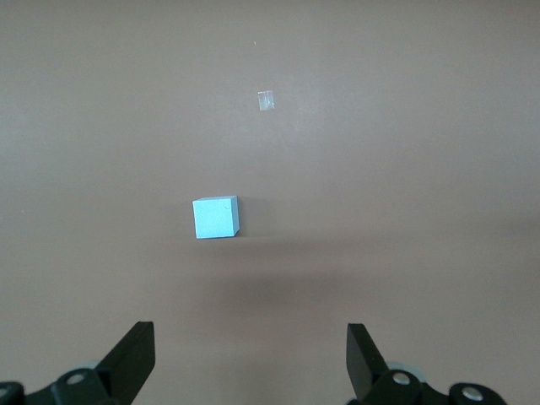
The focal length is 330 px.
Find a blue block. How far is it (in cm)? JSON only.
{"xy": [214, 213], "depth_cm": 51.6}
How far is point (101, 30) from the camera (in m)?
0.539
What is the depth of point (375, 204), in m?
0.562
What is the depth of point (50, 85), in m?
0.556
